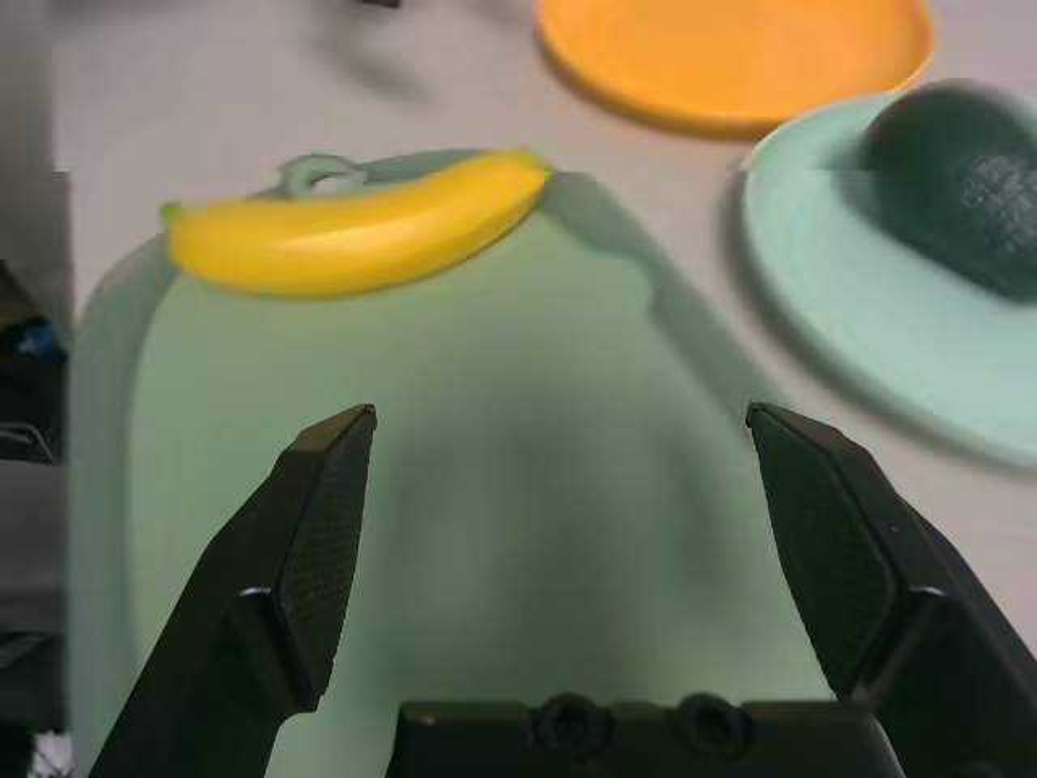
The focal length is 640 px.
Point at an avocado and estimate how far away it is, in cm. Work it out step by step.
Location: (948, 153)
Edges: (948, 81), (948, 268)
Span in the image = 268 − 81 = 187 px
True span ≈ 6.5 cm
Distance = focal length × true span / span in the image = 640 × 6.5 / 187 = 22.2 cm
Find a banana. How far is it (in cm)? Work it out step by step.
Location: (354, 243)
Edges: (181, 267), (535, 202)
Span in the image = √((535 − 181)² + (267 − 202)²) = 360 px
True span ≈ 13.7 cm
Distance = focal length × true span / span in the image = 640 × 13.7 / 360 = 24.4 cm
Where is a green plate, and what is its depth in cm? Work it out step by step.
Location: (937, 349)
Edges: (783, 127), (1014, 465)
Span in the image = √((1014 − 783)² + (465 − 127)²) = 409 px
True span ≈ 14.9 cm
Distance = focal length × true span / span in the image = 640 × 14.9 / 409 = 23.3 cm
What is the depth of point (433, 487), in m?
0.20
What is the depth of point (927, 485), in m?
0.19
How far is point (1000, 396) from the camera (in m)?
0.20
